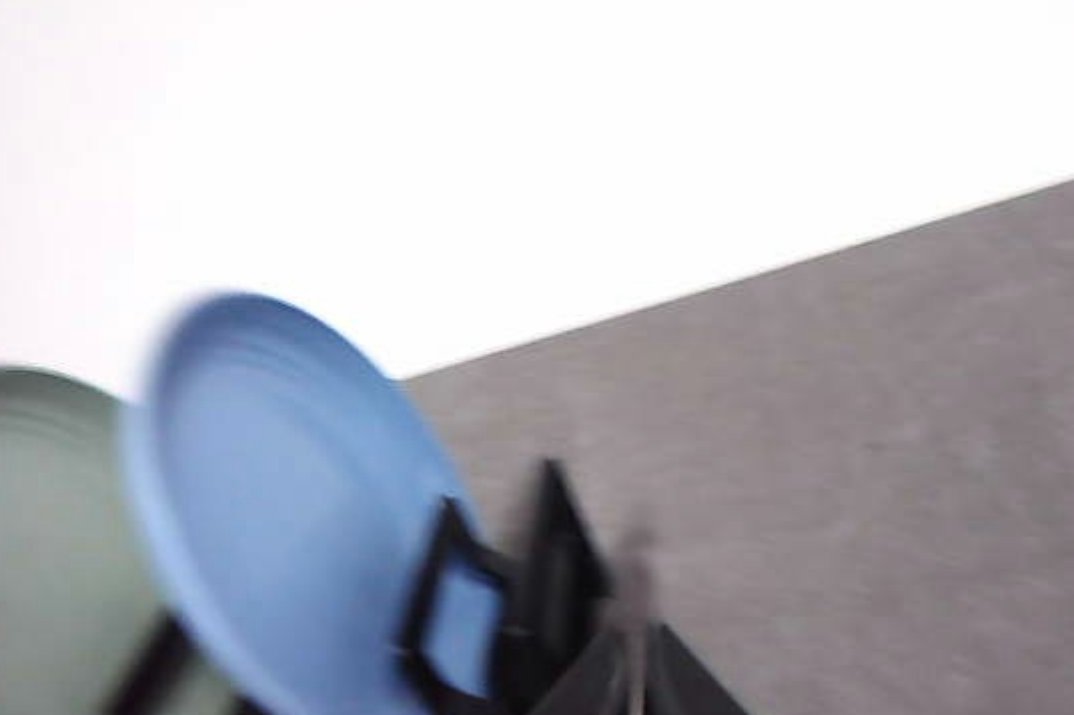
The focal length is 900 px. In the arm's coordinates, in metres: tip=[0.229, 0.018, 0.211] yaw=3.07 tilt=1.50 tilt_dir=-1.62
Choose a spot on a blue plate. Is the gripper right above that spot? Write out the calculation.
Blue plate: at (295, 541)
Spot straight below the gripper: below the image
Gap right in the image ≈ -0.165 m
Gap up in the image ≈ 0.211 m
Image right, in the arm's axes = (cos(yaw), sin(yaw)) = (cos(3.07), sin(3.07)) = (-0.997, 0.072)
Image up, in the arm's axes = (-sin(yaw), cos(yaw)) = (-0.072, -0.997)
Move = gap right * image right + gap up * image up = -0.165 * (-0.997, 0.072) + 0.211 * (-0.072, -0.997) = (0.149, -0.222) m
Goal = tip + move = (0.229, 0.018) + (0.149, -0.222) = (0.378, -0.204) m
Length of the move = sqrt(0.149^2 + (-0.222)^2) = 0.267 m
Lined up (within 0.02 m)? 0.267 >= 0.02, so no
